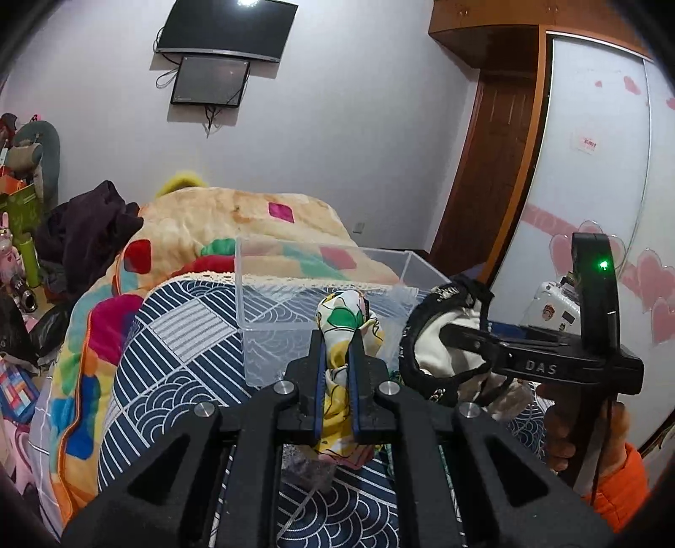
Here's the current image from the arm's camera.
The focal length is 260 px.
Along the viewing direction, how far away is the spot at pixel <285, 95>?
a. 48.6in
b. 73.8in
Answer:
a
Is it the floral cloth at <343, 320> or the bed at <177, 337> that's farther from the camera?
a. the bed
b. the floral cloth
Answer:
a
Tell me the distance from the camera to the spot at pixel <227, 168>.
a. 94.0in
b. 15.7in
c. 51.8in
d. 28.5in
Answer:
c
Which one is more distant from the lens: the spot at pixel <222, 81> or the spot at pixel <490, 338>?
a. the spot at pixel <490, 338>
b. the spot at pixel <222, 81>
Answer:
b
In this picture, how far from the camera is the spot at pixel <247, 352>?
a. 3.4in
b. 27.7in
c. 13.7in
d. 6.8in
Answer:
d
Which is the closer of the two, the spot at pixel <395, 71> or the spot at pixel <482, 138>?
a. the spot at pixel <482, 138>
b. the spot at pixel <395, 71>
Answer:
b
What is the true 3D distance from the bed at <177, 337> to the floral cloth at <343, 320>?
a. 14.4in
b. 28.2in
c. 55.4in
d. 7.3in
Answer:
d
